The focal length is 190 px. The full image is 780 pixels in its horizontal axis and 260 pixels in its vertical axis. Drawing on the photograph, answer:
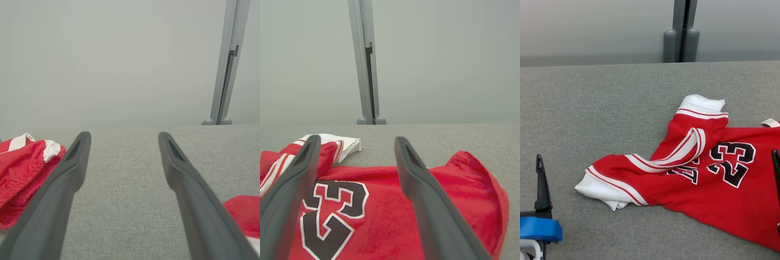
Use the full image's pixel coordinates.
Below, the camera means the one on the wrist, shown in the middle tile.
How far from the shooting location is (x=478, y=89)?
636mm

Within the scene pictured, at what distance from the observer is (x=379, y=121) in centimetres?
71.7

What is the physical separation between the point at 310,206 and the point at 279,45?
2.029 feet

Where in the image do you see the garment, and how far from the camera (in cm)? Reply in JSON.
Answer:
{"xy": [353, 218], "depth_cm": 17.8}

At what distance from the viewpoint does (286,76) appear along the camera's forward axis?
0.646 meters

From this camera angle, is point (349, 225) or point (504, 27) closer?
point (349, 225)

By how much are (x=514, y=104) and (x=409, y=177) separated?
2.265 ft

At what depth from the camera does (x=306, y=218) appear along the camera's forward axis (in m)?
0.170

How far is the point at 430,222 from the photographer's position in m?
0.067

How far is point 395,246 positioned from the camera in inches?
6.54

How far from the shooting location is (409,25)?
0.555 m

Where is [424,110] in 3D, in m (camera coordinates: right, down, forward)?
(0.116, -0.068, 0.688)

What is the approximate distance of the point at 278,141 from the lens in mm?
356

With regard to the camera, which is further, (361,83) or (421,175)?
(361,83)

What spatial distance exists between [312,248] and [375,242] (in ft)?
0.195

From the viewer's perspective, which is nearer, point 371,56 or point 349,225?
point 349,225

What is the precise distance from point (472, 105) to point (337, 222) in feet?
1.995

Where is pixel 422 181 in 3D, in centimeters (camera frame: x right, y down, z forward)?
(1.3, 2.1, 8.0)
